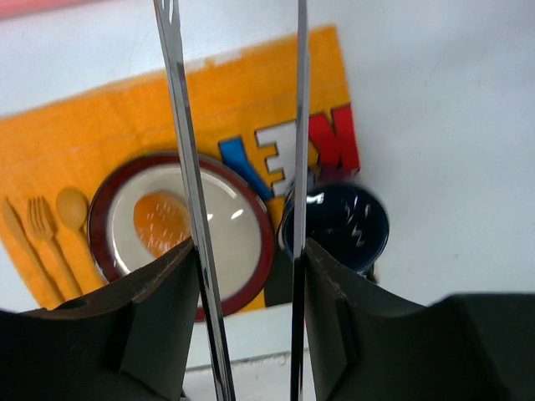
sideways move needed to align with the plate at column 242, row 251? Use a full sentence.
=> Centering the tool tip on the plate at column 242, row 251 calls for a sideways translation of 2.0 centimetres to the left.
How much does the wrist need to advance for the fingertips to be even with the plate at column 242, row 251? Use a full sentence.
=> Counting only the direction the gripper points, the plate at column 242, row 251 is ahead of the jaw tips by 11.1 centimetres.
